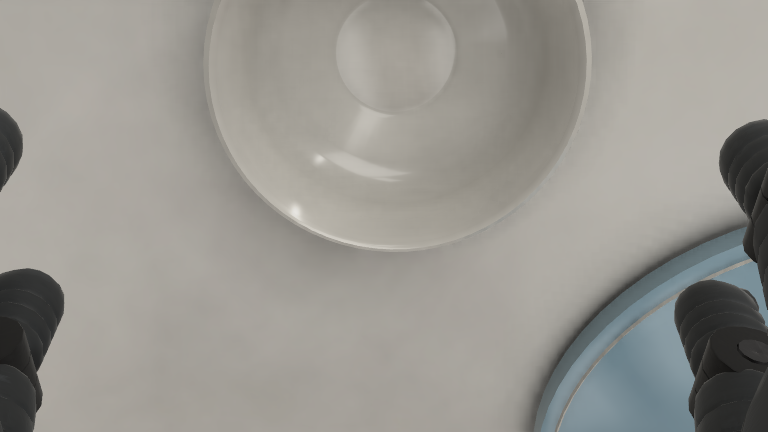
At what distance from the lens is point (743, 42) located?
0.25 m

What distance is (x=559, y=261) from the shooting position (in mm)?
291

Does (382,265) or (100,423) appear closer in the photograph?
(382,265)

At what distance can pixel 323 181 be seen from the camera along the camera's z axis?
0.802 ft

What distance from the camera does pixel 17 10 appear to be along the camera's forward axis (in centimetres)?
23.8

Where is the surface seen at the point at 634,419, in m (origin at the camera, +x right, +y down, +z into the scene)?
(0.118, 0.096, 0.312)

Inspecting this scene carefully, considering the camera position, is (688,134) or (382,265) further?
(382,265)

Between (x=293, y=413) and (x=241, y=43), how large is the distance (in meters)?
0.20

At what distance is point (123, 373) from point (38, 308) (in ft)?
0.67

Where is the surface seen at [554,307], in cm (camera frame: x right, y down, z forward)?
(7.8, 4.2, 30.3)

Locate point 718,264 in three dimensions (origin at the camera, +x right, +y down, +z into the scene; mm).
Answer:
(138, 20, 273)

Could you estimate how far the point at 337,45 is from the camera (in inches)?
9.37

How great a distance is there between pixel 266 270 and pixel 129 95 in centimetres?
9.2

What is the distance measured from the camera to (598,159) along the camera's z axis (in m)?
0.27

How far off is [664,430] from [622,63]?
178 mm

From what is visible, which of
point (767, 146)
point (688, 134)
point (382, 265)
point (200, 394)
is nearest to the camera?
point (767, 146)

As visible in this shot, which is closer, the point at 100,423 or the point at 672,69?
the point at 672,69

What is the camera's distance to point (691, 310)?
5.50 inches

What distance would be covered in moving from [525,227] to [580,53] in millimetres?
98

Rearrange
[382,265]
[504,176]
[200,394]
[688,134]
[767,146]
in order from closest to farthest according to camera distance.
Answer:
1. [767,146]
2. [504,176]
3. [688,134]
4. [382,265]
5. [200,394]

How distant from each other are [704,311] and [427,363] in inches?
7.67

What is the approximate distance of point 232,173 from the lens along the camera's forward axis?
0.27 metres

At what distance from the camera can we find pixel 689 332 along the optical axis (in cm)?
13.6
